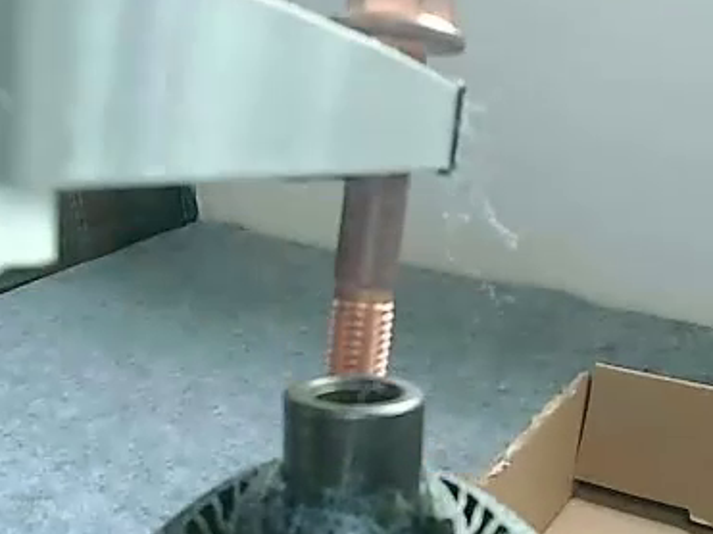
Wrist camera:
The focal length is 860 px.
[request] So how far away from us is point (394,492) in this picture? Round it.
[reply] 11 centimetres
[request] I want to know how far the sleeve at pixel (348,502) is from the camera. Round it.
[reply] 10 centimetres
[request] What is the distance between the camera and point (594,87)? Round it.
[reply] 50 centimetres
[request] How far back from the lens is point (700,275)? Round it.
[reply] 49 centimetres
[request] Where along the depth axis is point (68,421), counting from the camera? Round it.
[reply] 48 centimetres
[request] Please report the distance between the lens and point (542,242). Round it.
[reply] 56 centimetres
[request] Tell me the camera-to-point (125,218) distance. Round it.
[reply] 77 centimetres
